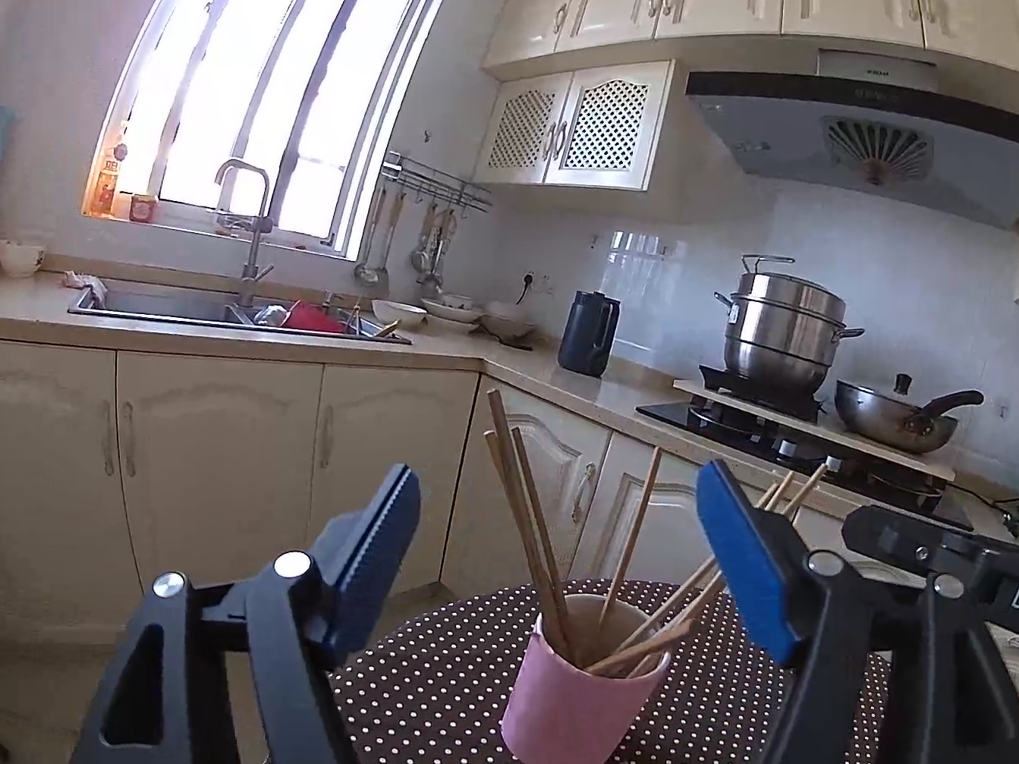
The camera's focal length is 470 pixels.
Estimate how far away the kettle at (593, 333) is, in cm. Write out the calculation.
True size ≈ 14.2 cm
Edges: (565, 326), (614, 339)
Size in pixels = sqrt((614 - 565)^2 + (339 - 326)^2) = 51 px
Distance = focal length * true size / size in pixels = 470 * 14.2 / 51 = 130.9 cm
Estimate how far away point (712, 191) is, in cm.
141.2
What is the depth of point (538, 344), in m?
1.737
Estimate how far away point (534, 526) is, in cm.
24.5
